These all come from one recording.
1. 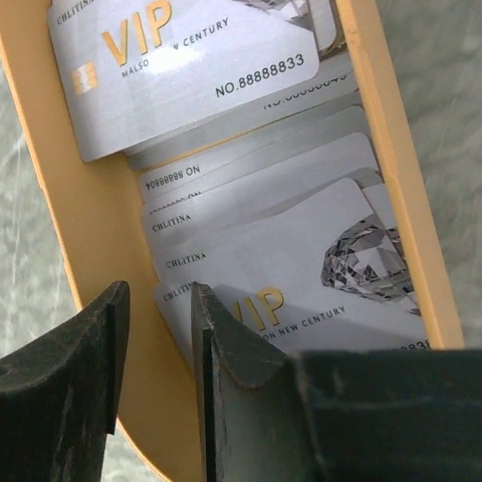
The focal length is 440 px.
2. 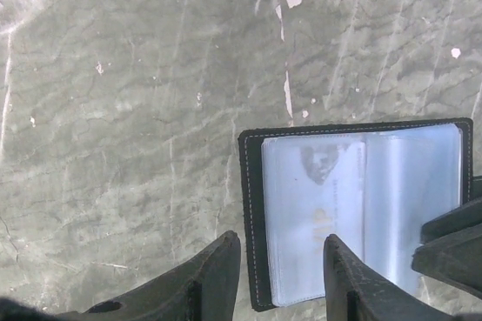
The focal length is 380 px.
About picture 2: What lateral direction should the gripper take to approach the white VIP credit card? Right
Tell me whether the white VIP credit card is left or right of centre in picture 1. Left
